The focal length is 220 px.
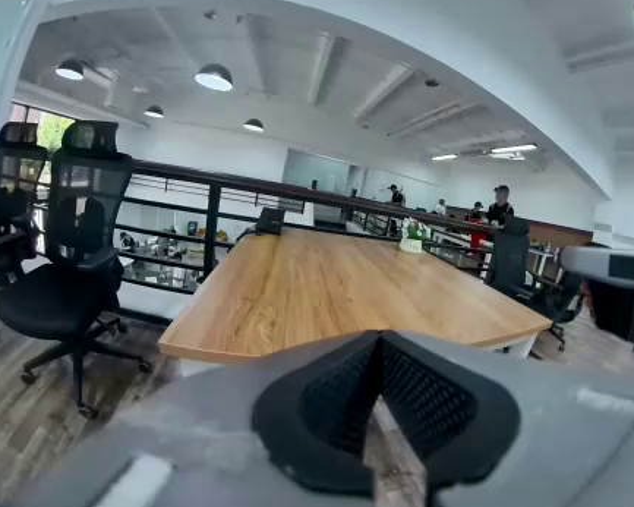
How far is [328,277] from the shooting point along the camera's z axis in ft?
2.243

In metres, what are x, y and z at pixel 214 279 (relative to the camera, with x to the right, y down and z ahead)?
(-0.253, 0.066, 0.553)

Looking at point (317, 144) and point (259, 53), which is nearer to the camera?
point (259, 53)

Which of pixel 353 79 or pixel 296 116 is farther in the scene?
pixel 296 116

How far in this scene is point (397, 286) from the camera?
68.6 cm

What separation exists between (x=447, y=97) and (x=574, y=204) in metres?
3.601

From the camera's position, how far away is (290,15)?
100.1 centimetres

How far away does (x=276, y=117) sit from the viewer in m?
5.691

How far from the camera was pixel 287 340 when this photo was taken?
38.8cm

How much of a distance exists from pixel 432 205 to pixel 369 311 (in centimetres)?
672.9

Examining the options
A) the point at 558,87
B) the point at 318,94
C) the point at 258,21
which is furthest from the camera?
the point at 318,94

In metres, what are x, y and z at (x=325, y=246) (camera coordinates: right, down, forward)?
(0.039, -0.029, 1.020)

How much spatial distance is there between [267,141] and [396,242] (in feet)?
19.463

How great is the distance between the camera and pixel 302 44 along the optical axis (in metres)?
3.042

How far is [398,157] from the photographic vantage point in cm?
634.9

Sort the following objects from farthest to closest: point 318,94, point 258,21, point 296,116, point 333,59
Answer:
point 296,116 → point 318,94 → point 333,59 → point 258,21

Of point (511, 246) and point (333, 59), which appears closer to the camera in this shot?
point (511, 246)

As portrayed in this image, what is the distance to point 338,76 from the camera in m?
3.920

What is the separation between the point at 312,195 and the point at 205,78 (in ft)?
8.296

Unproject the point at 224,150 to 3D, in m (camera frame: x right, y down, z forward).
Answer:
(-2.742, -2.831, 5.903)

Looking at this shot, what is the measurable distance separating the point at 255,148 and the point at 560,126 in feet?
22.216

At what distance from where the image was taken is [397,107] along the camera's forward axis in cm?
439.4

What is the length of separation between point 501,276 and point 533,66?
2.273m
